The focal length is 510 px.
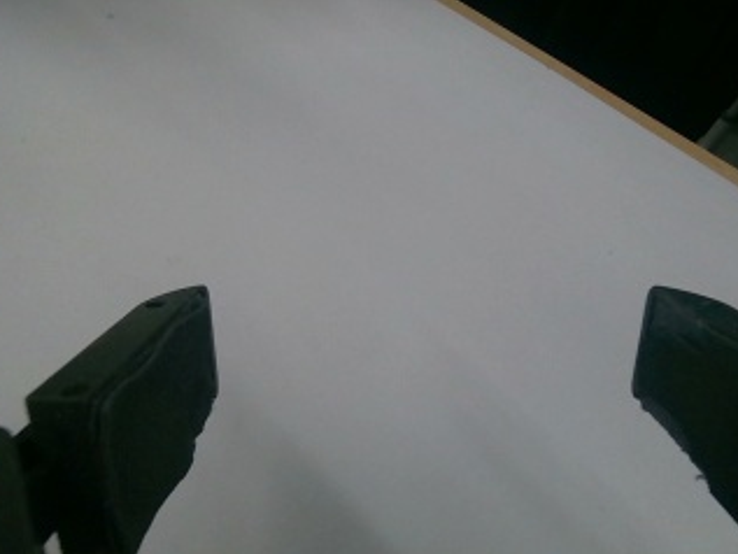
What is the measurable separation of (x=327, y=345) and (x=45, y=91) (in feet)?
0.560

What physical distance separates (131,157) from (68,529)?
174 millimetres

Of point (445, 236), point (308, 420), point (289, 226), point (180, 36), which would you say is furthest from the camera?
point (180, 36)

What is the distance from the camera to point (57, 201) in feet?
0.588

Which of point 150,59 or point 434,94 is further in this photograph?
point 434,94

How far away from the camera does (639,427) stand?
0.176 metres

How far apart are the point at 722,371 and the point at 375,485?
0.310 feet

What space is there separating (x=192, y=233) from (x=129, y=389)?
0.128 metres

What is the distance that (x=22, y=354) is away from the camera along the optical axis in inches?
5.48

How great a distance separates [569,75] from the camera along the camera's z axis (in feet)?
1.534

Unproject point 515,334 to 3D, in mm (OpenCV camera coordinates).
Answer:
(56, 22, 192)

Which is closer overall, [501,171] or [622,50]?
[501,171]

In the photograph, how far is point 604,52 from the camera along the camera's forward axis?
1.491m

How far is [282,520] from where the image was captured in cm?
12.7

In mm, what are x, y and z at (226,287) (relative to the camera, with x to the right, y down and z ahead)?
(-48, 4, 173)

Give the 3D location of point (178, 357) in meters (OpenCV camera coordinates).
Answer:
(-0.030, 0.013, 0.079)

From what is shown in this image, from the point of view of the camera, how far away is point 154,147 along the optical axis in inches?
8.41

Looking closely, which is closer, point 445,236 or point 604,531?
point 604,531

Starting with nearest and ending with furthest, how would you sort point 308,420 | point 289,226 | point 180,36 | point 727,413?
point 727,413
point 308,420
point 289,226
point 180,36

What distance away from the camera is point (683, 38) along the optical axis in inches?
54.23

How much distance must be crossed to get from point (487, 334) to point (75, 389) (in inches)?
5.89

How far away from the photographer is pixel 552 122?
1.118 feet

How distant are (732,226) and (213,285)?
0.308 m
